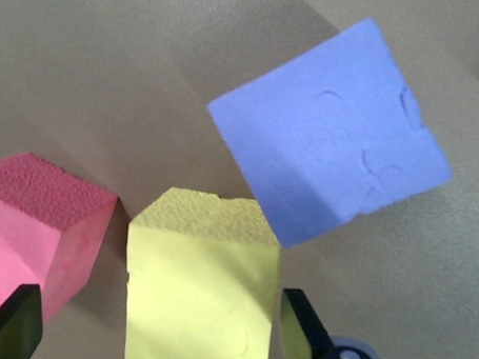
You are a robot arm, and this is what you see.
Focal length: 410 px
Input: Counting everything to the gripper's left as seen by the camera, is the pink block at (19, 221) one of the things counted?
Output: yes
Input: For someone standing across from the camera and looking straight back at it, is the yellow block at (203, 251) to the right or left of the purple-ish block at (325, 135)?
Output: right
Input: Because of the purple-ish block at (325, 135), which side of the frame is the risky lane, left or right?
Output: right
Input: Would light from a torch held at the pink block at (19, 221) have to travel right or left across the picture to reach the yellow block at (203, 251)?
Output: right
